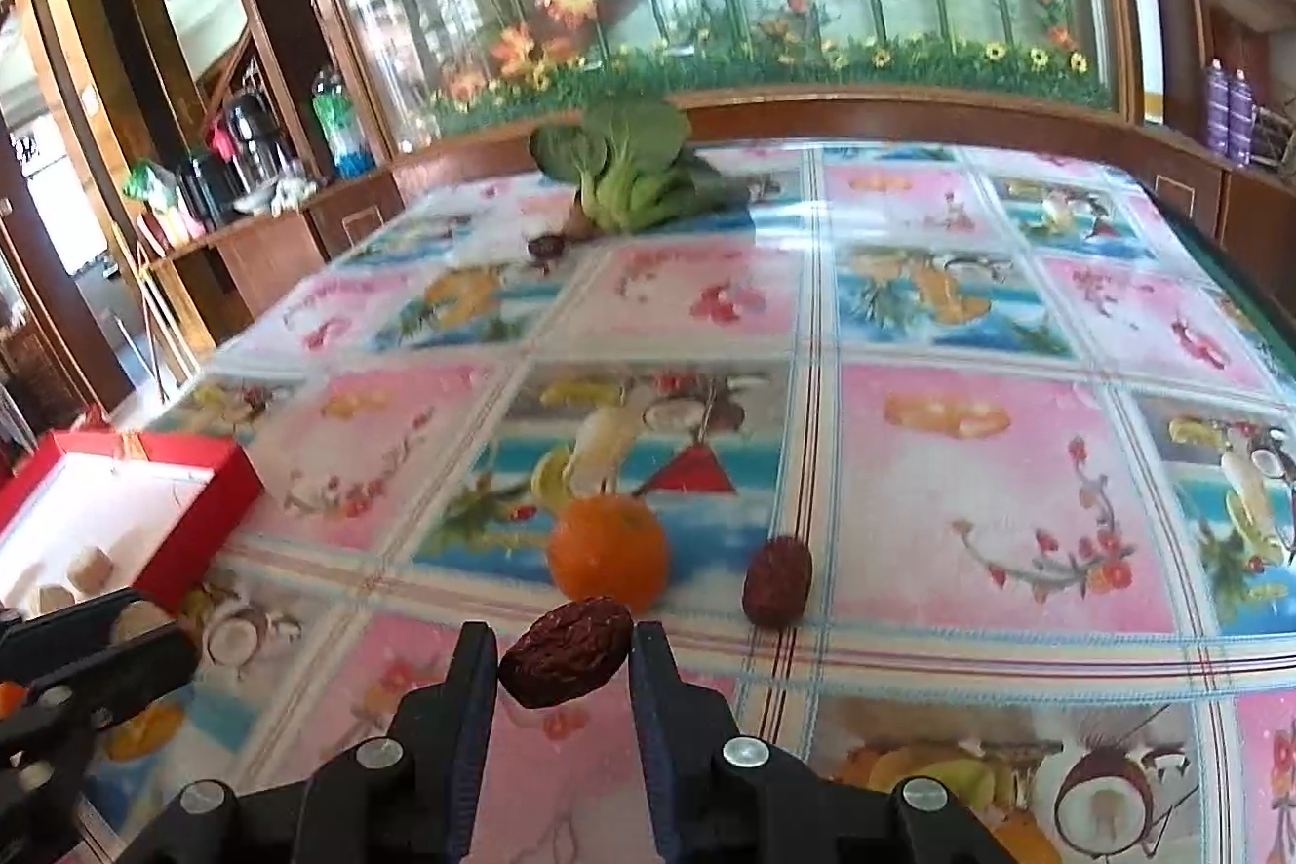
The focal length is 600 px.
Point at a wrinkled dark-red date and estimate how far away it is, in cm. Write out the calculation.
Location: (567, 650)
Opposite edges: (548, 611), (589, 693)
Apparent span = √((589 - 548)² + (693 - 611)²) = 92 px
True span ≈ 1.9 cm
Depth = focal length · true span / apparent span = 600 · 1.9 / 92 = 12.4 cm
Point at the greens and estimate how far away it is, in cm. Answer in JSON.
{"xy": [628, 166], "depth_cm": 38.0}
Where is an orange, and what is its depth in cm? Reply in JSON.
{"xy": [606, 551], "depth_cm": 16.3}
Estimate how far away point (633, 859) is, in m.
0.12
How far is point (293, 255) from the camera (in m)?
1.42
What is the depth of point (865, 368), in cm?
23.2
